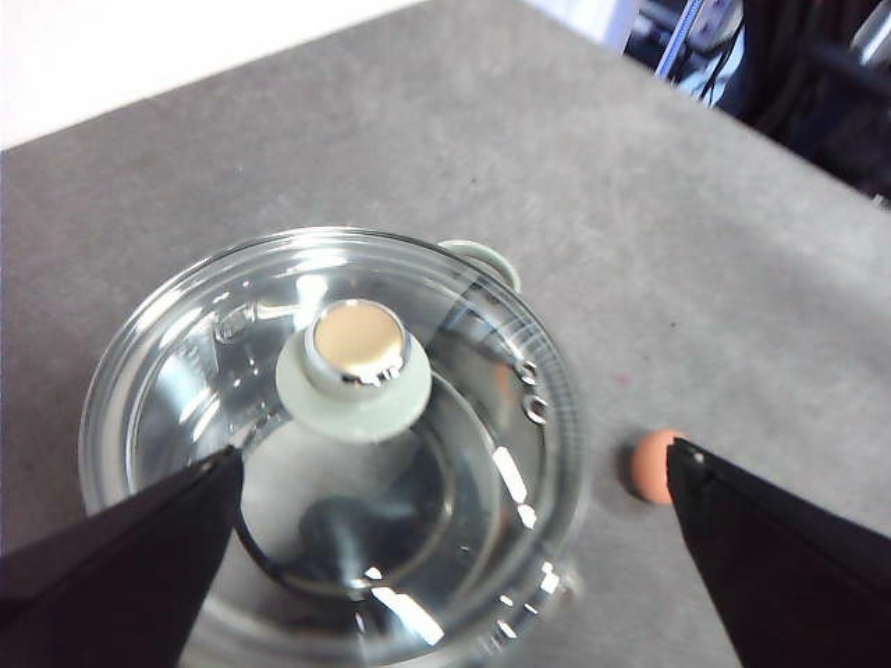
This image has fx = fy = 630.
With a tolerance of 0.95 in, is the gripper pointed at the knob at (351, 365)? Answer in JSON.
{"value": false}
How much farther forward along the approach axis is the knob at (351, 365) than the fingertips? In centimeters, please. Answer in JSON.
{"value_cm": 13.1}
